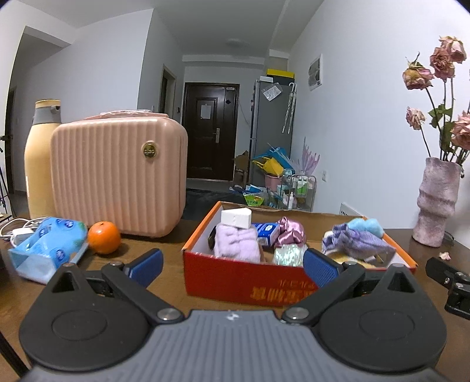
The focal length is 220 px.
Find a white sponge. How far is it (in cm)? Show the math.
Location: (236, 218)
Endpoints: (235, 227), (236, 208)
Size in the image = √((236 - 235)² + (227 - 208)²) = 19 px
True size ≈ 2.6 cm
Distance = focal length × true size / size in the image = 220 × 2.6 / 19 = 30.1 cm
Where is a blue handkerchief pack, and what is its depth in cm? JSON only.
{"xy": [54, 242], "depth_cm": 23.5}
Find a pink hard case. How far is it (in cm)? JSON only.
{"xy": [120, 179], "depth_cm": 36.1}
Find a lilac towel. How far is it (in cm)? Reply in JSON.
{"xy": [236, 244], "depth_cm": 27.3}
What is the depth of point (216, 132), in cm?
445.3
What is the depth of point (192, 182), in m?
4.43
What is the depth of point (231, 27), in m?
2.58
